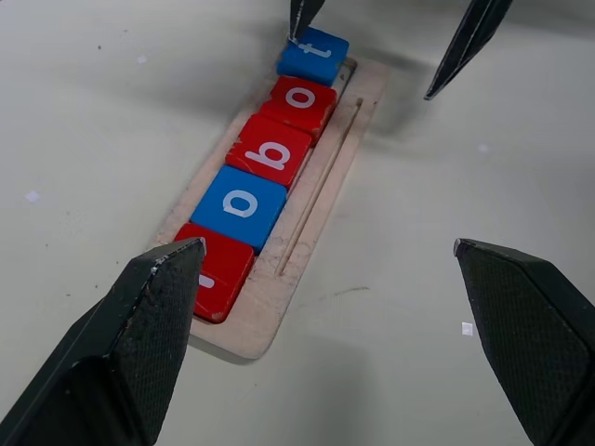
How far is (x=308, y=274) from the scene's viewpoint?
14.6cm

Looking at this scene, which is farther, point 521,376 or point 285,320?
point 285,320

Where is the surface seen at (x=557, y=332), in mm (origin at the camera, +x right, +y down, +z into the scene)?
(44, 18, 62)

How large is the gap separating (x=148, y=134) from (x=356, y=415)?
0.150 metres

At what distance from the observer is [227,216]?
14.7cm

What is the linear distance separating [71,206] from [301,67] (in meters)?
0.125

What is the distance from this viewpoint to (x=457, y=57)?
0.155 m

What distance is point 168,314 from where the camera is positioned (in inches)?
3.06

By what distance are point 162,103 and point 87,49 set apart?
0.192ft

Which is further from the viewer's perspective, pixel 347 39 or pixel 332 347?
pixel 347 39

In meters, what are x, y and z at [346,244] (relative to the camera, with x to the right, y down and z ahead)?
(0.020, 0.009, 0.153)

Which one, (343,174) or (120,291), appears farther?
(343,174)

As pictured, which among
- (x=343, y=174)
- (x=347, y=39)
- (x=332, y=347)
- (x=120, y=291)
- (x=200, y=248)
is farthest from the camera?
(x=347, y=39)

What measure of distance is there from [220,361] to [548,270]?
10.3 centimetres

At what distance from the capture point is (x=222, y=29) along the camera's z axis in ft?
0.696

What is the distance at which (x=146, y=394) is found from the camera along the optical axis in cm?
6.7

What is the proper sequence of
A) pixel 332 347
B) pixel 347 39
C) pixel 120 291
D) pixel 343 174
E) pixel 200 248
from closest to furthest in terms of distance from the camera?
pixel 120 291, pixel 200 248, pixel 332 347, pixel 343 174, pixel 347 39

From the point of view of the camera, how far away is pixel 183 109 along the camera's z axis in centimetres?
18.3

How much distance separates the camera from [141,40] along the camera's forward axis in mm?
203

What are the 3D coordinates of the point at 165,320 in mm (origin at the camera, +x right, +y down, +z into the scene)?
(-27, 20, 75)

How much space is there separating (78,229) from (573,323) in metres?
0.163

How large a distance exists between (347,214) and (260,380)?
7.6cm

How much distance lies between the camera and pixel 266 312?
13.6cm
